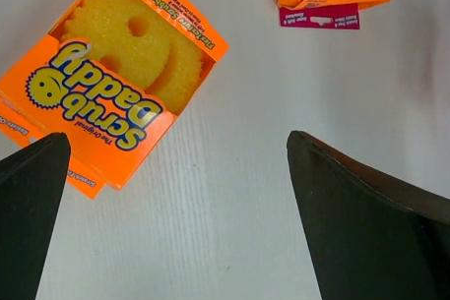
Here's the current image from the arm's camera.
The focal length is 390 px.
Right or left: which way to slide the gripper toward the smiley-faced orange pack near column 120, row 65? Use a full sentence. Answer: The lateral correction needed for the smiley-faced orange pack near column 120, row 65 is to the left.
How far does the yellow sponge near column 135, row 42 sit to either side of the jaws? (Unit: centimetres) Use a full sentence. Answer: The left/right gap between the gripper fingers and the yellow sponge near column 135, row 42 measures 2.9 cm to the left.
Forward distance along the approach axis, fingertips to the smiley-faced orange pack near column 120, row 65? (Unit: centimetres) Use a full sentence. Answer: Moving straight along its axis, the tool tip reaches the level of the smiley-faced orange pack near column 120, row 65 after 10.0 cm.
